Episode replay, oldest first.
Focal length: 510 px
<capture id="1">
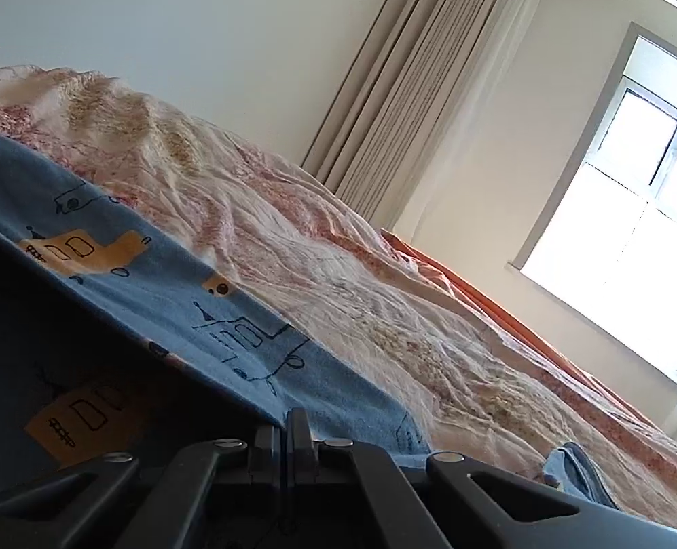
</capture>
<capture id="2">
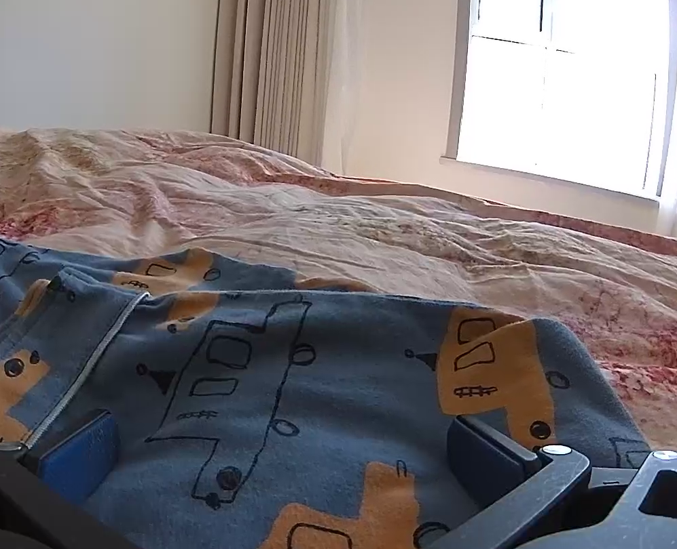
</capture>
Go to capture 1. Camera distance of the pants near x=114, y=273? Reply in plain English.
About 0.21 metres from the camera.
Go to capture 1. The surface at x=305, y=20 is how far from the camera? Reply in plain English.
Roughly 2.24 metres from the viewpoint.
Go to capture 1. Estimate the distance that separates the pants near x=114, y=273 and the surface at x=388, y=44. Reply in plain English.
That's roughly 2.86 metres.
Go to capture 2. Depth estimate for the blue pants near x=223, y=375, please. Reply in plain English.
0.15 metres.
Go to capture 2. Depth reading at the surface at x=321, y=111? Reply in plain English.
Its depth is about 2.58 metres.
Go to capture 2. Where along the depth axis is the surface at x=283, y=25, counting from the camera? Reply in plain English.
Depth: 2.52 metres.
